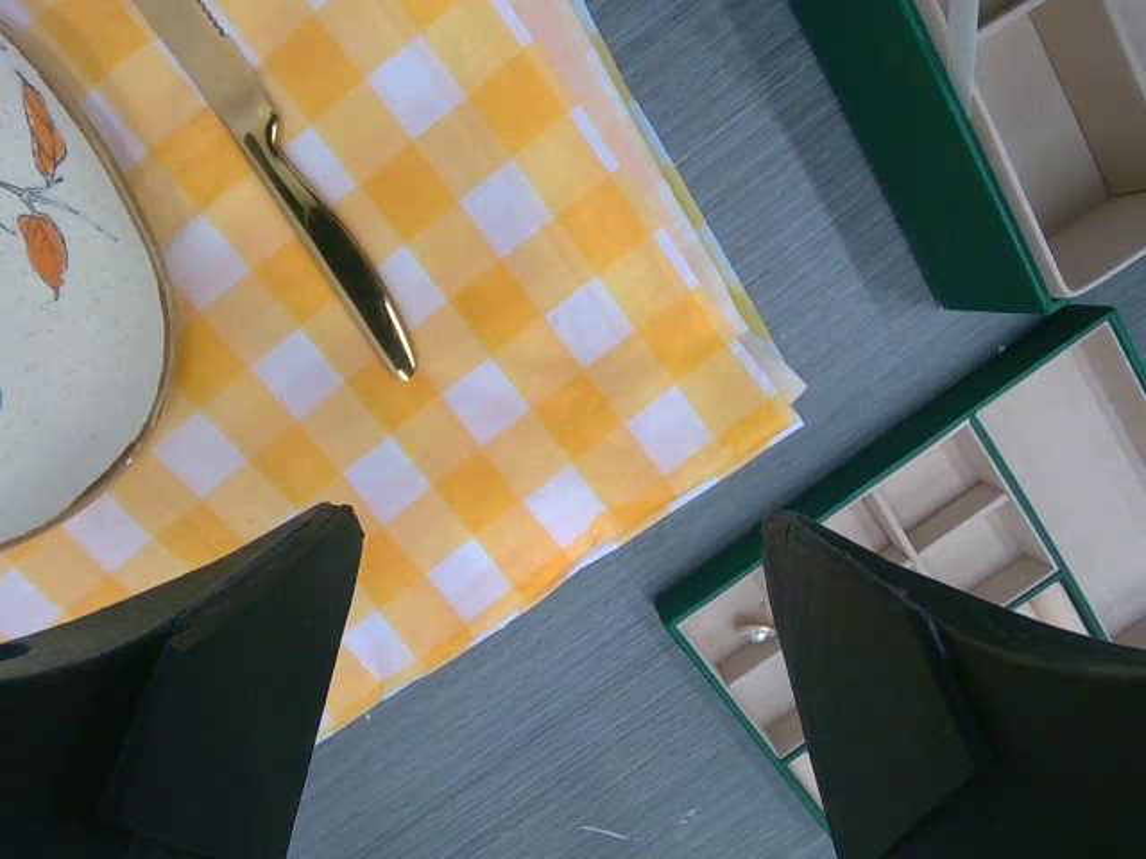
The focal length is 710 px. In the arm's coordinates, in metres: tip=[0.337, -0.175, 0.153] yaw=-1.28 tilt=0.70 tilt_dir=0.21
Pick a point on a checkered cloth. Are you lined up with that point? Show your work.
Checkered cloth: pixel (595, 383)
Where the gripper would land if lowered vertically: (540, 422)
Offset right in the image ≈ 0.021 m
Offset up in the image ≈ 0.015 m
Image right, in the arm's axes = (cos(yaw), sin(yaw)) = (cos(-1.28), sin(-1.28)) = (0.287, -0.958)
Image up, in the arm's axes = (-sin(yaw), cos(yaw)) = (0.958, 0.287)
Move = offset right · image right + offset up · image up = 0.021 · (0.287, -0.958) + 0.015 · (0.958, 0.287) = (0.020, -0.016) m
Goal = tip + move = (0.337, -0.175) + (0.020, -0.016) = (0.357, -0.191) m
Length of the move = √(0.020² + (-0.016)²) = 0.026 m
Lined up (within 0.02 m)? 0.026 ≥ 0.02, so no
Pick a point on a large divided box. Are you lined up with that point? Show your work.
Large divided box: pixel (1005, 493)
Where the gripper would land if lowered vertically: (540, 422)
Offset right in the image ≈ 0.189 m
Offset up in the image ≈ -0.030 m
Image right, in the arm's axes = (cos(yaw), sin(yaw)) = (cos(-1.28), sin(-1.28)) = (0.287, -0.958)
Image up, in the arm's axes = (-sin(yaw), cos(yaw)) = (0.958, 0.287)
Move = offset right · image right + offset up · image up = 0.189 · (0.287, -0.958) + (-0.030) · (0.958, 0.287) = (0.026, -0.190) m
Goal = tip + move = (0.337, -0.175) + (0.026, -0.190) = (0.363, -0.365) m
Length of the move = √(0.026² + (-0.190)²) = 0.192 m
Lined up (within 0.02 m)? 0.192 ≥ 0.02, so no
